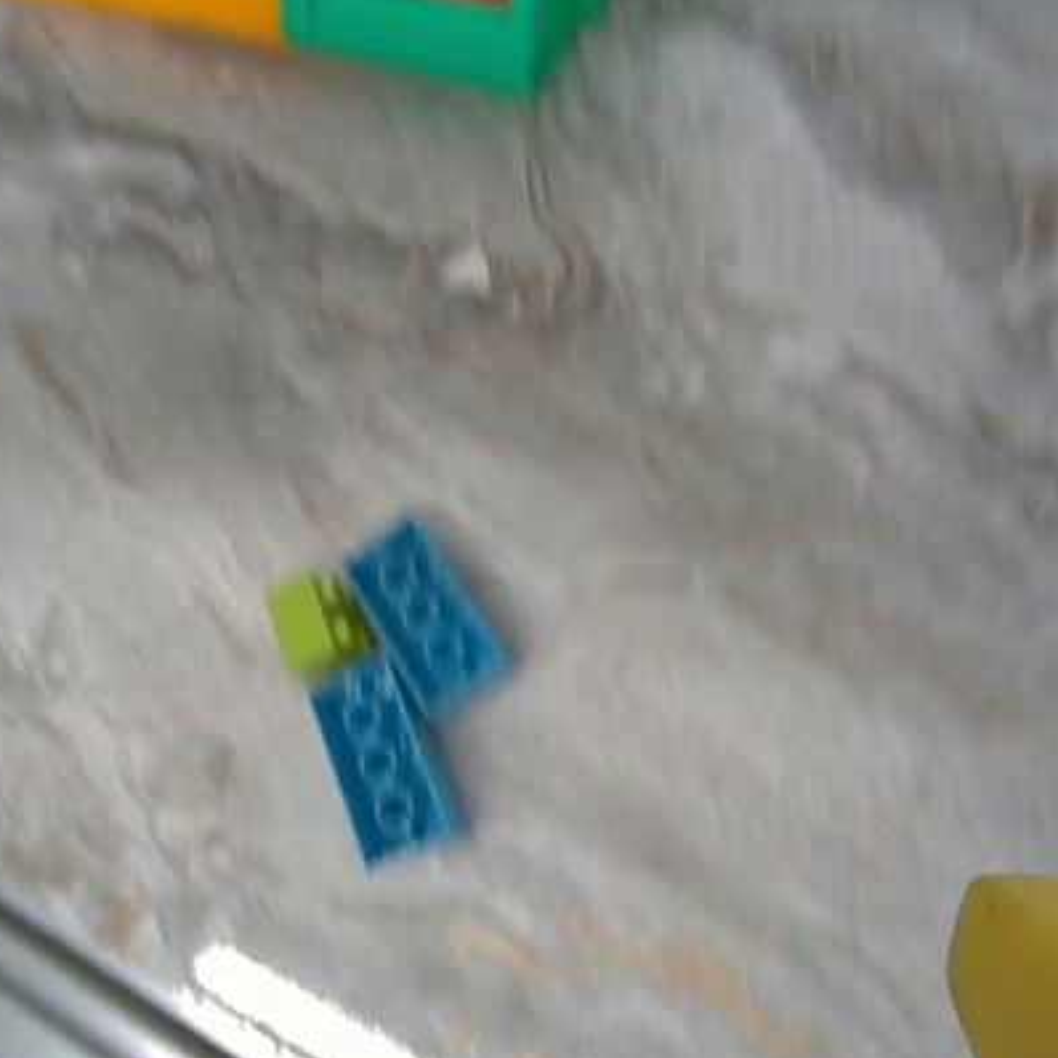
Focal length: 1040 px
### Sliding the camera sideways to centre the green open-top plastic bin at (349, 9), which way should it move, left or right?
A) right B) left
B

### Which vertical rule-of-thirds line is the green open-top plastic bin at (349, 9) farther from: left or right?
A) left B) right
B

